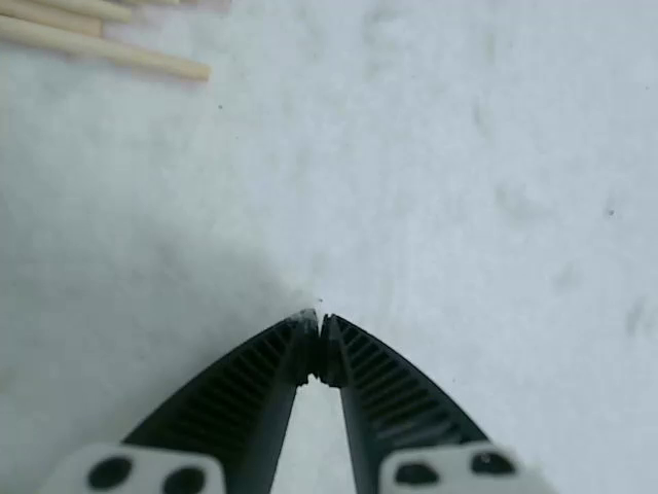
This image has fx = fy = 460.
**Question:** How far away from the viewer does pixel (x=117, y=187) sit?
(A) 2.8 inches
(B) 5.3 inches
**Answer:** B

**Question:** Given 3 inches, is pixel (x=121, y=296) nearer the camera than that?
(A) Yes
(B) No
**Answer:** B

**Question:** Please tell me the depth of pixel (x=475, y=318) as seen from the camera.
(A) 10.1 inches
(B) 6.7 inches
**Answer:** B

**Question:** depth from camera for pixel (x=306, y=82)
(A) 16.1 inches
(B) 6.0 inches
(C) 9.8 inches
(D) 3.6 inches
**Answer:** B

**Question:** What's the distance between pixel (x=306, y=82) and pixel (x=121, y=296)?
(A) 7.3 inches
(B) 33.5 inches
(C) 3.4 inches
(D) 15.7 inches
**Answer:** C

**Question:** Work out how far pixel (x=318, y=265) is from the camera's viewpoint.
(A) 11.0 inches
(B) 3.3 inches
(C) 6.0 inches
**Answer:** C

**Question:** camera to pixel (x=562, y=30) distance pls
(A) 3.5 inches
(B) 30.3 inches
(C) 7.2 inches
(D) 14.8 inches
**Answer:** C

**Question:** How much distance separates the camera from pixel (x=415, y=265)?
(A) 3.5 inches
(B) 6.5 inches
**Answer:** B

